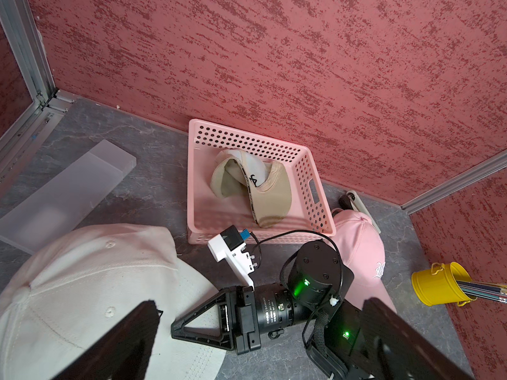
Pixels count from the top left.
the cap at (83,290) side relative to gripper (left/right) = left
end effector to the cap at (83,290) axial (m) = 0.09
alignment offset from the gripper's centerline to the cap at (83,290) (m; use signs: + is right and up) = [-0.19, -0.10]
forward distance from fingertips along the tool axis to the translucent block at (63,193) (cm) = 24
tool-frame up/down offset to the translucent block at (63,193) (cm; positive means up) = -8
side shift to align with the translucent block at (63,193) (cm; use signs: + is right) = -32
